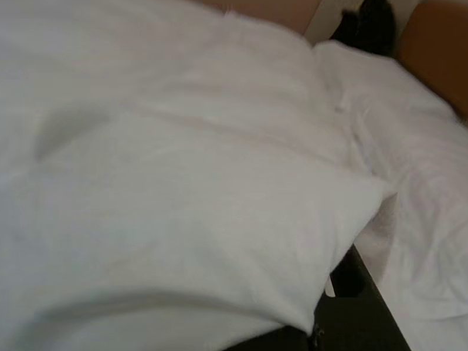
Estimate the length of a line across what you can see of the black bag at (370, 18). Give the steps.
Actual size ≈ 27.7 cm
Opposite edges: (345, 10), (396, 27)
Size in pixels = √((396 − 345)² + (27 − 10)²) = 54 px
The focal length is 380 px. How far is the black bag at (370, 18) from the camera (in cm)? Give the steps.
Distance from the camera = focal length × actual size ÷ size in pixels = 380 × 27.7 ÷ 54 = 194.9 cm
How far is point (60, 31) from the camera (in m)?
0.872
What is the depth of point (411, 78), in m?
1.466
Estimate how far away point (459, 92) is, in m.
1.233
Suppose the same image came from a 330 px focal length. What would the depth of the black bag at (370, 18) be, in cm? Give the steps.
Distance from the camera = focal length × actual size ÷ size in pixels = 330 × 27.7 ÷ 54 = 169.3 cm
